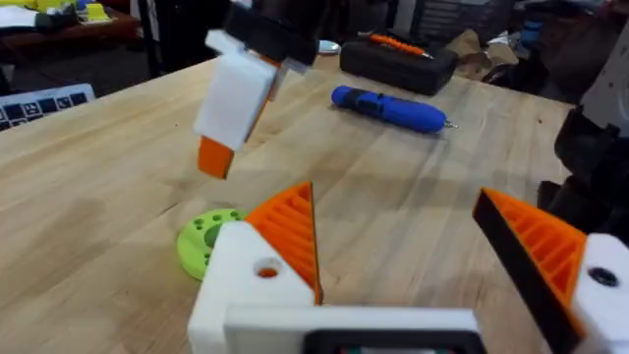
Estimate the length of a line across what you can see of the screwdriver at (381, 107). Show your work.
Real size ≈ 23.3 cm
Edge pixels: (332, 95), (457, 126)
Size in the image = √((457 - 332)² + (126 - 95)²) = 129 px
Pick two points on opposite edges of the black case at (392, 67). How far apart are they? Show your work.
Real size ≈ 24.6 cm
Edge pixels: (340, 62), (451, 73)
Size in the image = √((451 - 340)² + (73 - 62)²) = 112 px
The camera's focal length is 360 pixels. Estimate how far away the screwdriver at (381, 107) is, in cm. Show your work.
Depth = focal length · real size / size in the image = 360 · 23.3 / 129 = 65.0 cm
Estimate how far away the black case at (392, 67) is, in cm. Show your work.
Depth = focal length · real size / size in the image = 360 · 24.6 / 112 = 79.1 cm
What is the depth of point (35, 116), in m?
1.315
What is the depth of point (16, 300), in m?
0.308
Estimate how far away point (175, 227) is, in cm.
39.2
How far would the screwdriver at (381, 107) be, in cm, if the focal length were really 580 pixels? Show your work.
Depth = focal length · real size / size in the image = 580 · 23.3 / 129 = 104.8 cm
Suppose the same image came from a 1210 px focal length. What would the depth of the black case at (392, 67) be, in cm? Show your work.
Depth = focal length · real size / size in the image = 1210 · 24.6 / 112 = 265.8 cm
